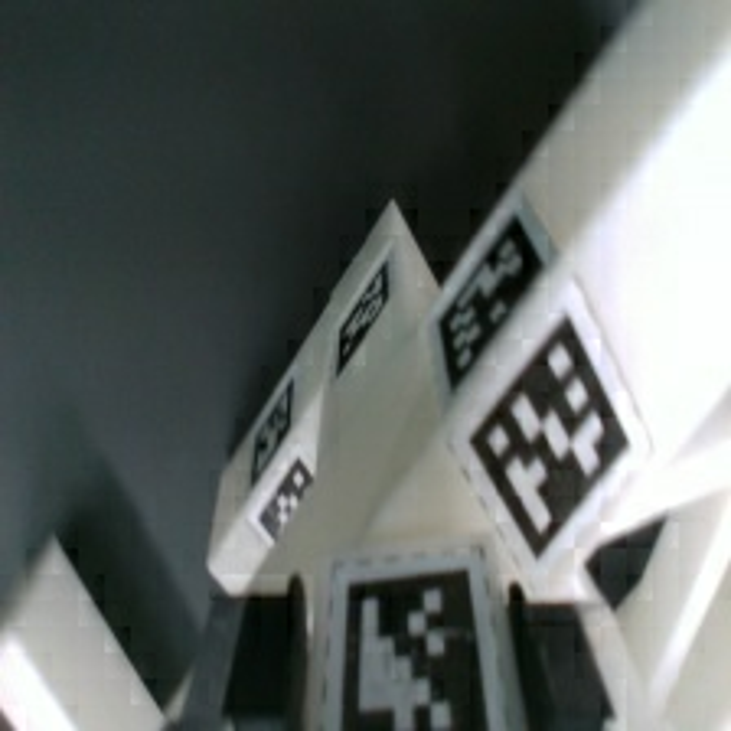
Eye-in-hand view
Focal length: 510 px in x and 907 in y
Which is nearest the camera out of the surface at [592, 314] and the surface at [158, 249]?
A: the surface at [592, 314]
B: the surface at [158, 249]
A

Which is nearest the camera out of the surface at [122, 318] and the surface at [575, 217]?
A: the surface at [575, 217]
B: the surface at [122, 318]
A

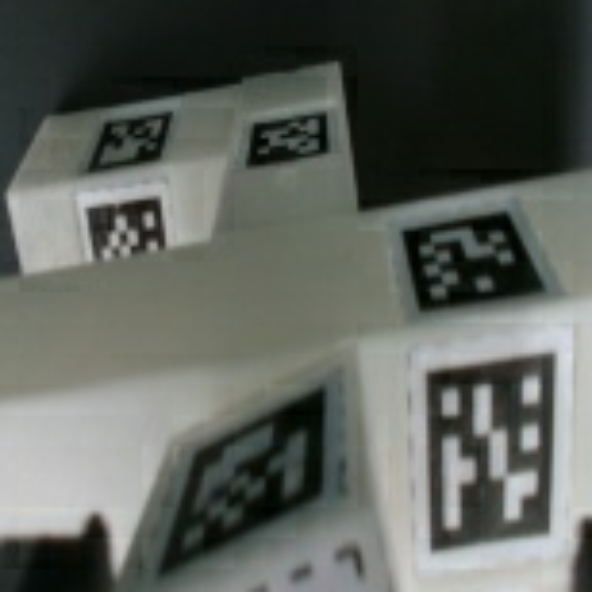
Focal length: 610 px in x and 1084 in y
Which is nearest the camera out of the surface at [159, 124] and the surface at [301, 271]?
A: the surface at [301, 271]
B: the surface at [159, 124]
A

